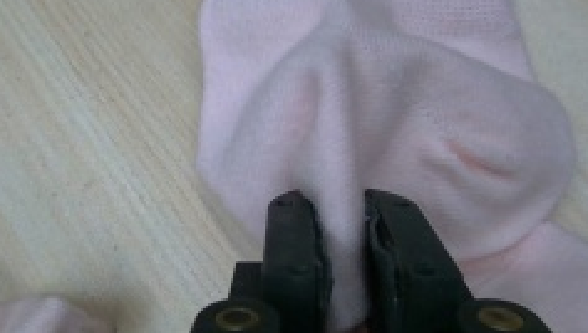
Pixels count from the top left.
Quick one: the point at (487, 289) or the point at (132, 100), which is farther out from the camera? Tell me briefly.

The point at (132, 100), I'd say.

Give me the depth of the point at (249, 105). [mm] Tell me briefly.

The depth is 119 mm.

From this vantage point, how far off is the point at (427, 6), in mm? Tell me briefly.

Approximately 127 mm.

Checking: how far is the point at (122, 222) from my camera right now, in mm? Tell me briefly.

The camera is 132 mm from the point at (122, 222).

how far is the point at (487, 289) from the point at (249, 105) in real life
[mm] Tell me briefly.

Looks like 62 mm.

